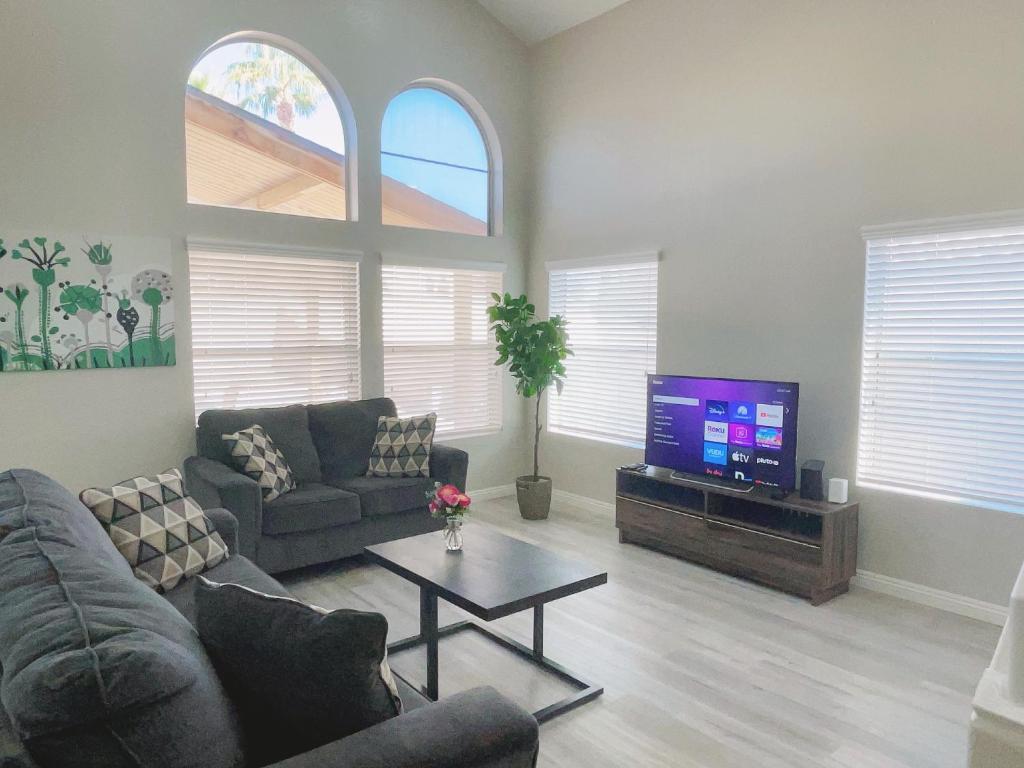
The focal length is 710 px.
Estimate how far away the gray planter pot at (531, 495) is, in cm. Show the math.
Edges: (533, 475), (533, 520)
Actual span: about 34.7 cm
Apparent span = 520 - 475 = 45 px
Distance from the camera = focal length * actual span / apparent span = 710 * 34.7 / 45 = 547.5 cm
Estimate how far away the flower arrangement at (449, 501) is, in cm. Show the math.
Edges: (428, 501), (471, 501)
Actual span: about 18.8 cm
Apparent span = 471 - 428 = 43 px
Distance from the camera = focal length * actual span / apparent span = 710 * 18.8 / 43 = 310.4 cm
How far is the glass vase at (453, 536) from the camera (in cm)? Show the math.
Edges: (452, 516), (454, 551)
Actual span: about 15.6 cm
Apparent span = sqrt((454 - 452)^2 + (551 - 516)^2) = 35 px
Distance from the camera = focal length * actual span / apparent span = 710 * 15.6 / 35 = 316.5 cm
